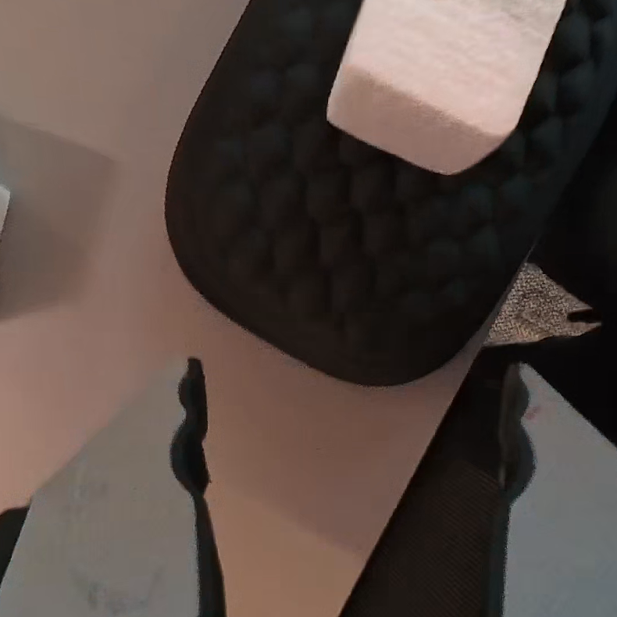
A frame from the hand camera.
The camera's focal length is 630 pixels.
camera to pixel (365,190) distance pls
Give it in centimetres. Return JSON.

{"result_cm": 22.9}

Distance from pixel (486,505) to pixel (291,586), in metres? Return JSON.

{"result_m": 0.086}

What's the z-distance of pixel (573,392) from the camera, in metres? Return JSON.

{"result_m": 0.246}

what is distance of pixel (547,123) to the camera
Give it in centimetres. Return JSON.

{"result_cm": 23.4}

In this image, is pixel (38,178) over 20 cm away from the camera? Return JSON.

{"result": true}

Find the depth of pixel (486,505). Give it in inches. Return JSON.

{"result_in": 8.9}

